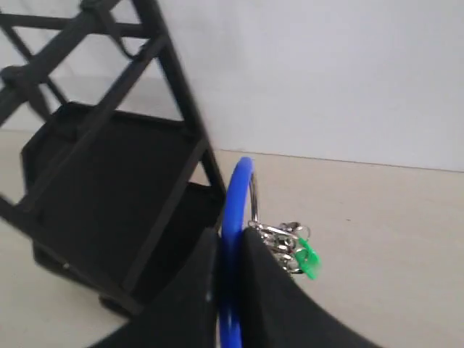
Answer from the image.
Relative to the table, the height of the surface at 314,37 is 24.1 centimeters.
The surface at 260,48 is 22.5 centimeters above the table.
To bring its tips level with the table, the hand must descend 38.1 centimeters.
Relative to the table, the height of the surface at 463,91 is 16.6 centimeters.
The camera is 49.3 centimeters above the table.
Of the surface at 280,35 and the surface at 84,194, the surface at 84,194 is lower.
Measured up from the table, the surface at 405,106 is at 13.7 centimeters.
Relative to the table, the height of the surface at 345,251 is 0.0 centimeters.
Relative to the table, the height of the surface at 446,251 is 0.0 centimeters.
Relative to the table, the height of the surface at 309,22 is 26.0 centimeters.
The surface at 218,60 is 20.4 centimeters above the table.
